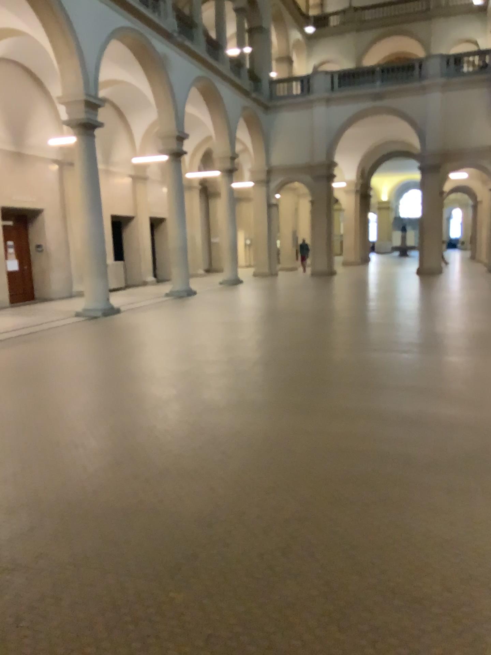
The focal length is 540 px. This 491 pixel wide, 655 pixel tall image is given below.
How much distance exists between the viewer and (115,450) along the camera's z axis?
4039mm

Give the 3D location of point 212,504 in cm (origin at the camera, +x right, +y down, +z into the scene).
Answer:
(-19, 108, 318)

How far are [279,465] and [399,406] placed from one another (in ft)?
5.30

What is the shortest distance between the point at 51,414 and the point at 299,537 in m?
2.87

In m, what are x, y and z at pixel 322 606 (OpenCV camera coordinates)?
(0.33, 1.21, 2.28)

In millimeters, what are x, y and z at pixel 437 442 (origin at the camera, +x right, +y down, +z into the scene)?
(1426, 904, 3992)

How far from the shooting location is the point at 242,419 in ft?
15.1

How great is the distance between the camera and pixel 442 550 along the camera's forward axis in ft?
8.70

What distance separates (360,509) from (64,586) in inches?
63.5

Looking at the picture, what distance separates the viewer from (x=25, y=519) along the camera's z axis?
3.08 m

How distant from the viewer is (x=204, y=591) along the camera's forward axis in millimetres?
2410

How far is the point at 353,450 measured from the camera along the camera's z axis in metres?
3.93

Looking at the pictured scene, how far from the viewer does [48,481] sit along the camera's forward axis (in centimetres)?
356

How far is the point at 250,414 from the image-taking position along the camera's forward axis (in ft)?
15.5

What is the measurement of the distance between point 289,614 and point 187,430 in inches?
89.8

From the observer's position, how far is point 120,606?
2.32 m

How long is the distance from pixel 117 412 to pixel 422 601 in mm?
3213
